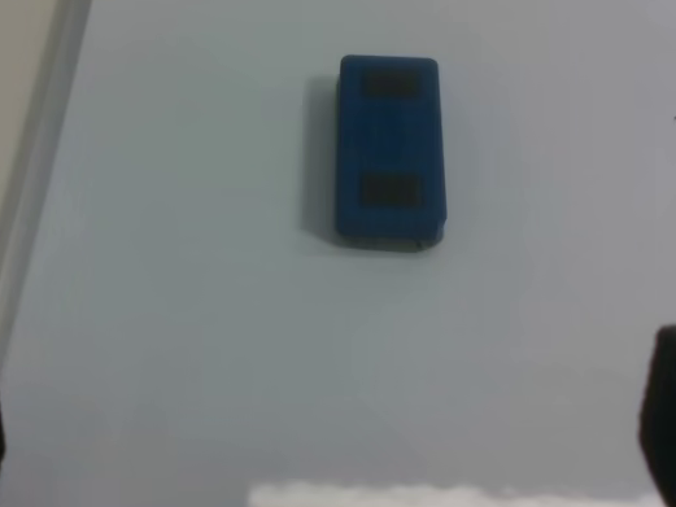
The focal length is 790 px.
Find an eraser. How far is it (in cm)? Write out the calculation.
Position in the image: (391, 151)
Endpoints: (335, 150), (442, 152)
Apparent span = √((442 − 335)² + (152 − 150)²) = 107 px
True span ≈ 5.7 cm
Distance = focal length × true span ÷ apparent span = 790 × 5.7 ÷ 107 = 42.1 cm
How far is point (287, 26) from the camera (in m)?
0.490
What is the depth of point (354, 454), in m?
0.365
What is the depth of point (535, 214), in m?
0.425
